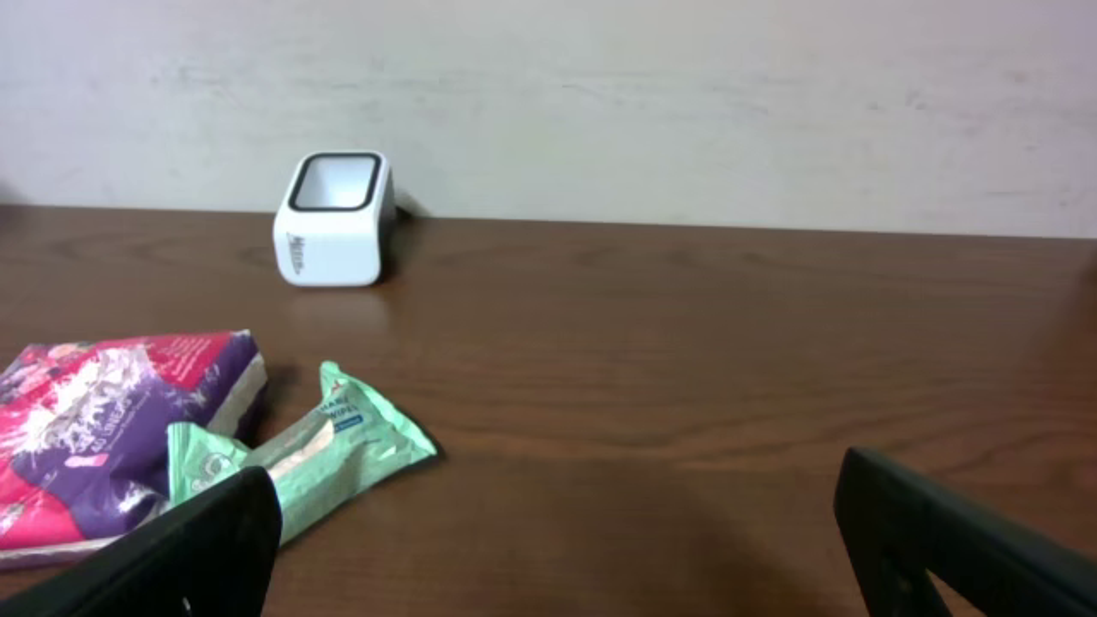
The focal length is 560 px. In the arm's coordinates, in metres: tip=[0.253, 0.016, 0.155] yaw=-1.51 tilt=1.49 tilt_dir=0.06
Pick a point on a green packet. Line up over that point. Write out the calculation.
Green packet: pixel (355, 439)
Spot straight below the gripper: below the picture
Error right in the picture ~ -0.095 m
Error up in the picture ~ 0.141 m
Picture right, in the arm's axes = (cos(yaw), sin(yaw)) = (cos(-1.51), sin(-1.51)) = (0.061, -0.998)
Picture up, in the arm's axes = (-sin(yaw), cos(yaw)) = (0.998, 0.061)
Move = error right * picture right + error up * picture up = -0.095 * (0.061, -0.998) + 0.141 * (0.998, 0.061) = (0.135, 0.103) m
New position = tip + move = (0.253, 0.016) + (0.135, 0.103) = (0.388, 0.119) m
Distance to move = sqrt(0.135**2 + 0.103**2) = 0.170 m
Lined up before moving (within 0.02 m)? 0.170 >= 0.02, so no
